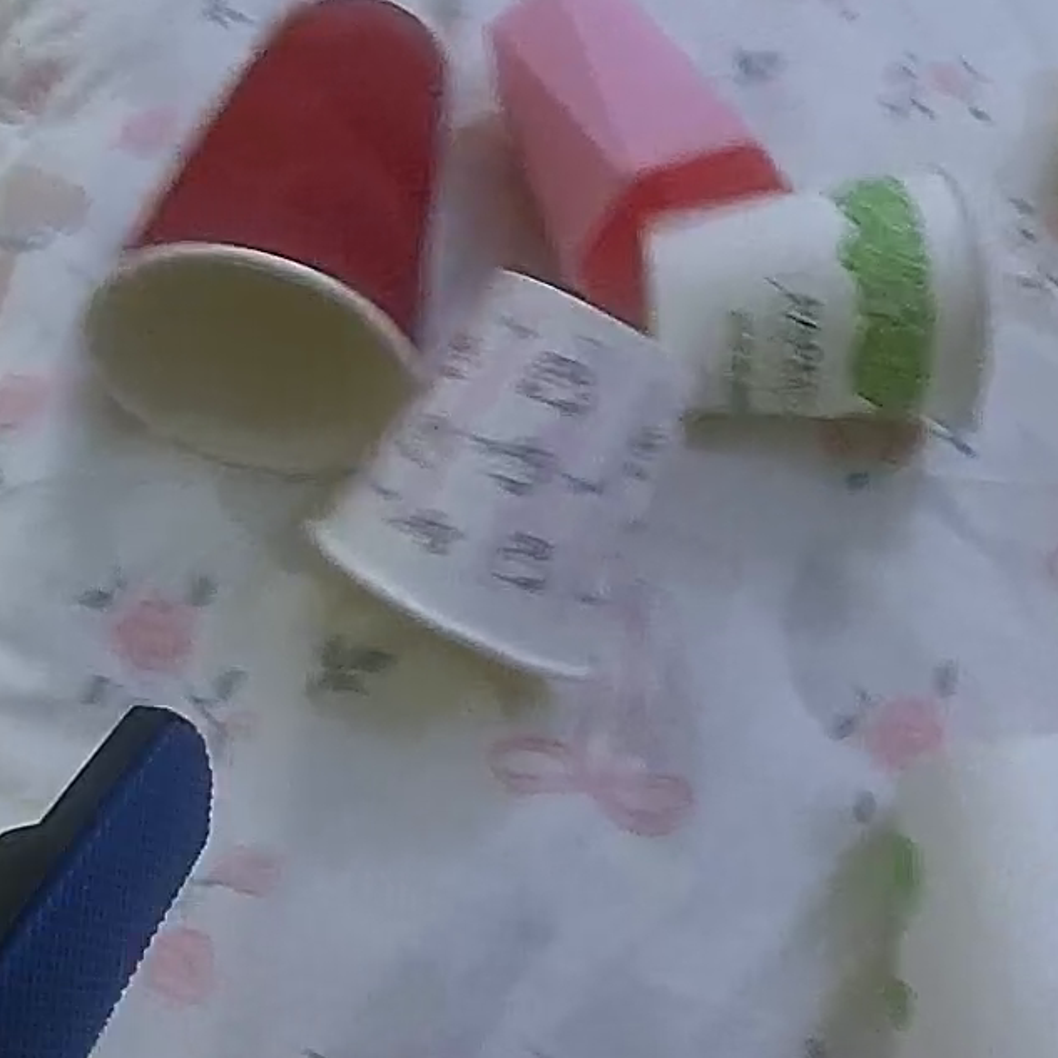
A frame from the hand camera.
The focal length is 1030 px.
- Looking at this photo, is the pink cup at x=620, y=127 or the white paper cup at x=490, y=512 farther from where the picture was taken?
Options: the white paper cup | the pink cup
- the pink cup
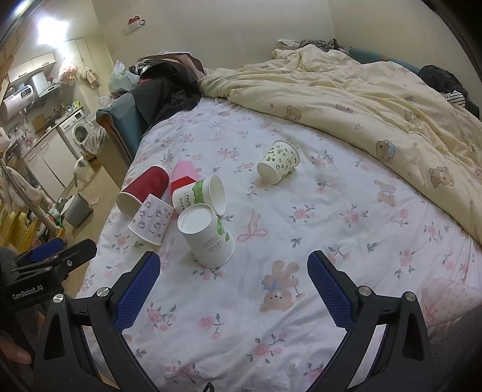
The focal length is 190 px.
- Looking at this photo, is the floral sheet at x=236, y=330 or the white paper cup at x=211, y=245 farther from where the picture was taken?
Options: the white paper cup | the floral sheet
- the white paper cup
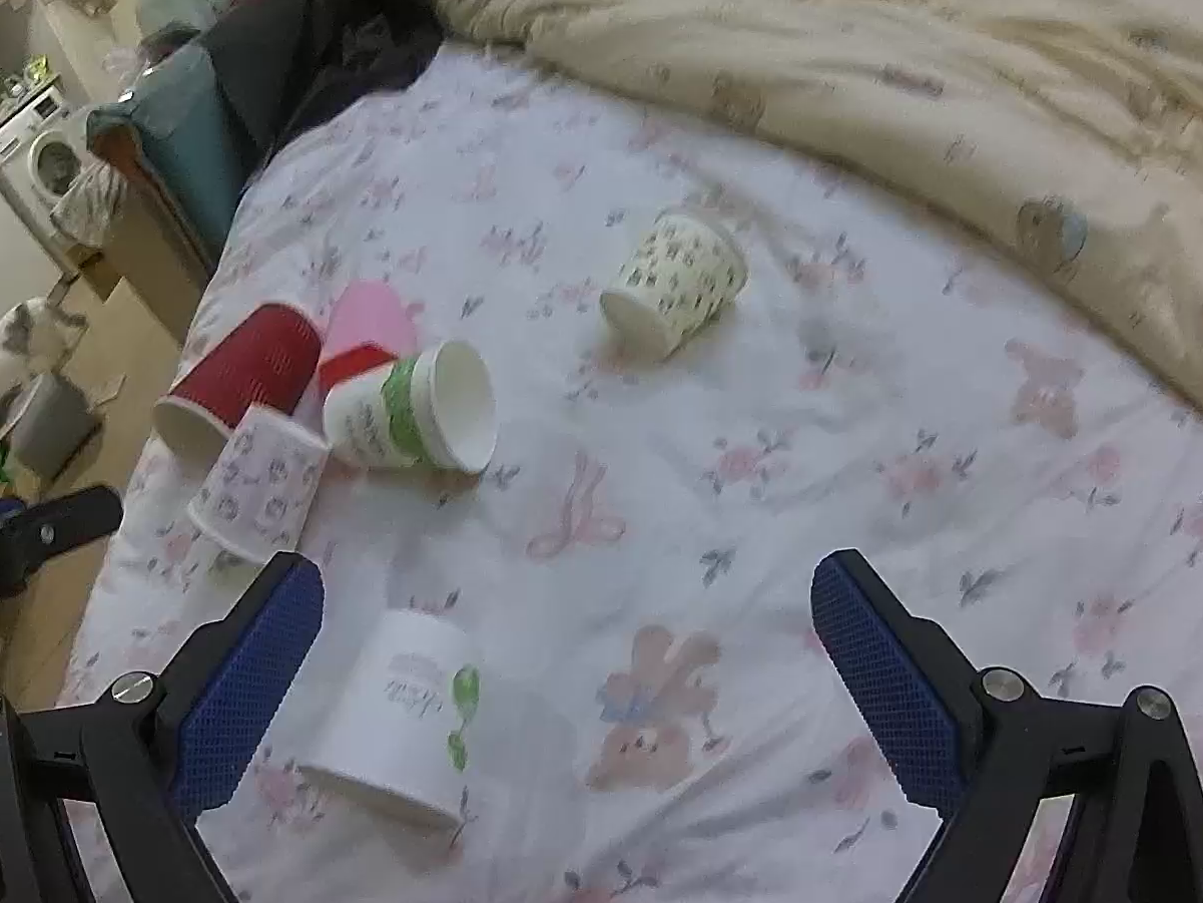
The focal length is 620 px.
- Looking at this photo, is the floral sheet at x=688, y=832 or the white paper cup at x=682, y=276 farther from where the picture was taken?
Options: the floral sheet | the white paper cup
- the white paper cup
